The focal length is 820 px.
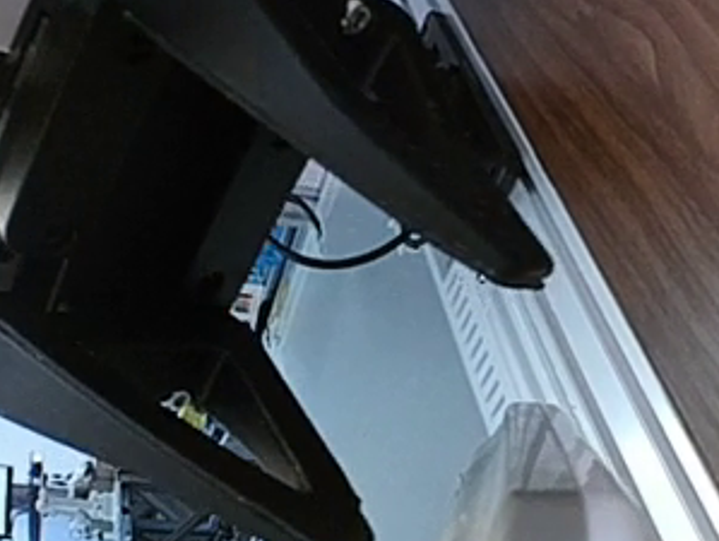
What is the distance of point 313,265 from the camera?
2.631ft

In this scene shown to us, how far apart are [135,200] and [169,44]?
4.5 centimetres

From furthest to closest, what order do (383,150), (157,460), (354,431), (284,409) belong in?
(354,431) > (284,409) > (157,460) > (383,150)

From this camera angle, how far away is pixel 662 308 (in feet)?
1.08

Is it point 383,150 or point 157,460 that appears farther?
point 157,460

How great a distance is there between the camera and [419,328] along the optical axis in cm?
56.2

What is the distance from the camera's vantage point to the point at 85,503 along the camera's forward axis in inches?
124.15

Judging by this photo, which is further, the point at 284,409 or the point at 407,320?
the point at 407,320

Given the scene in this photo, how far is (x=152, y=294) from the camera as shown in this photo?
0.576 ft

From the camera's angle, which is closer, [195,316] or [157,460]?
[157,460]

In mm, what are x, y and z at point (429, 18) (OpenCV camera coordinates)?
(49, -187, 585)

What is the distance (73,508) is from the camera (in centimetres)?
315.4

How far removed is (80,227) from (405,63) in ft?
0.23

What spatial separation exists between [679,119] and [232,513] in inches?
10.74

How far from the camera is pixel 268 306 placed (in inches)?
39.32

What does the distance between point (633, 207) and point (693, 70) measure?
6.9 cm

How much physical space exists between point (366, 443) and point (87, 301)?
49.3 centimetres

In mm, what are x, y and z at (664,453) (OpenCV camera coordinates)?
(124, 78, 316)

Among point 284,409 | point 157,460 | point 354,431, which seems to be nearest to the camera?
point 157,460

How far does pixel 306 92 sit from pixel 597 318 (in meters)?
0.29

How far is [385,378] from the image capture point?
24.10 inches

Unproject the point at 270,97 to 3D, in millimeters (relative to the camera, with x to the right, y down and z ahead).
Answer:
(-13, -25, 115)

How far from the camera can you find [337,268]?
746mm
